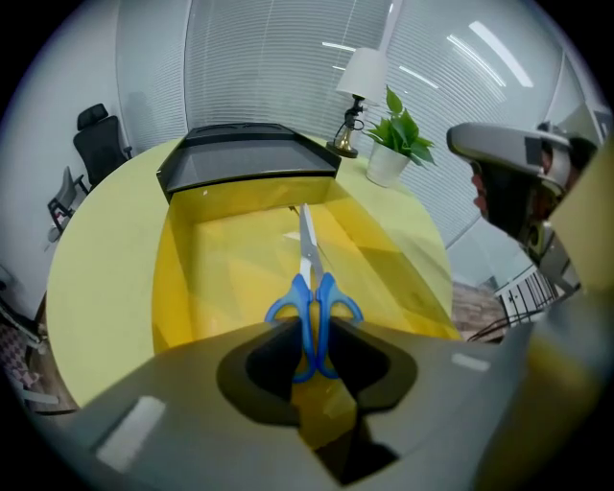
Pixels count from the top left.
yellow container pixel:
<216, 273>
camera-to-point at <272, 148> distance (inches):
8.1
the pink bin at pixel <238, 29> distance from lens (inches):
Not in frame
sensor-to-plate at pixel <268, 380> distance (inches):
No plate visible
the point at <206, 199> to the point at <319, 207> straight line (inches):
5.9
